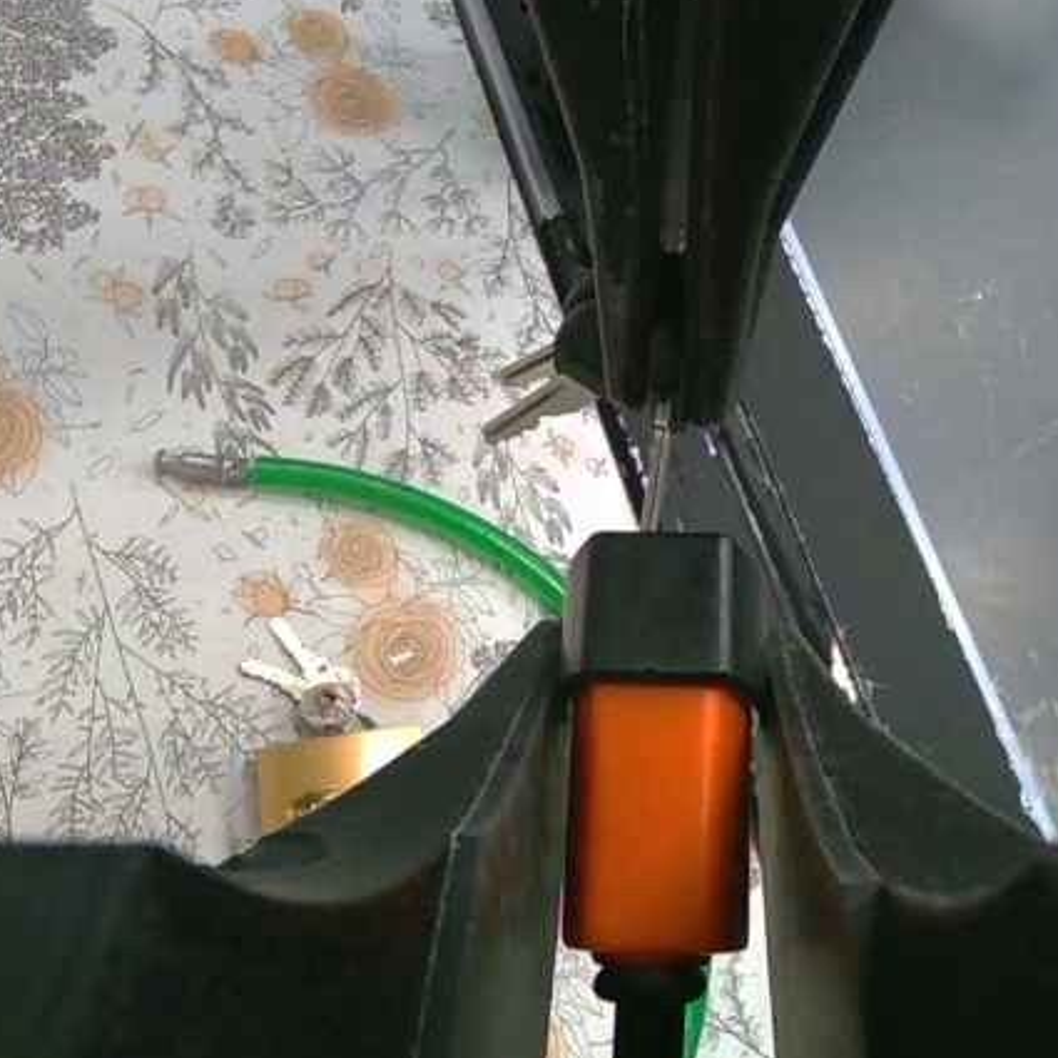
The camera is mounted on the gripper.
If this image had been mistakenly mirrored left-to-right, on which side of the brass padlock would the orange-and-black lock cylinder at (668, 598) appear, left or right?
left

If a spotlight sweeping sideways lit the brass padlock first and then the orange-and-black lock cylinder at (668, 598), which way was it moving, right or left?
right

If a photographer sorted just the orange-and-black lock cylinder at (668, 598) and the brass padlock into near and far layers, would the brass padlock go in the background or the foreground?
the background

